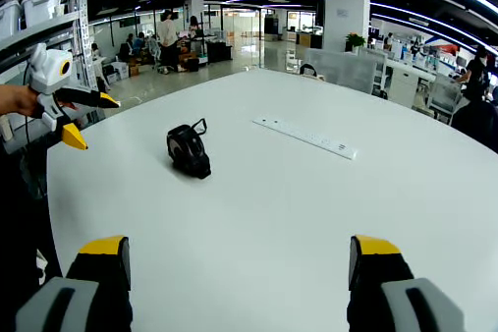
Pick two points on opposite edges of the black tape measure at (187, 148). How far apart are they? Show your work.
True span ≈ 9.3 cm
Opposite edges: (186, 125), (190, 174)
Span in pixels = sqrt((190 - 186)^2 + (174 - 125)^2) = 49 px
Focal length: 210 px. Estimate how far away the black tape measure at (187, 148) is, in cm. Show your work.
Distance = focal length * true span / span in pixels = 210 * 9.3 / 49 = 39.9 cm
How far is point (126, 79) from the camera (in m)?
4.219
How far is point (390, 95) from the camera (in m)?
2.385
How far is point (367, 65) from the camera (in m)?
0.906
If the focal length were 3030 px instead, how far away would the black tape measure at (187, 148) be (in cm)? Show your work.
Distance = focal length * true span / span in pixels = 3030 * 9.3 / 49 = 575.1 cm
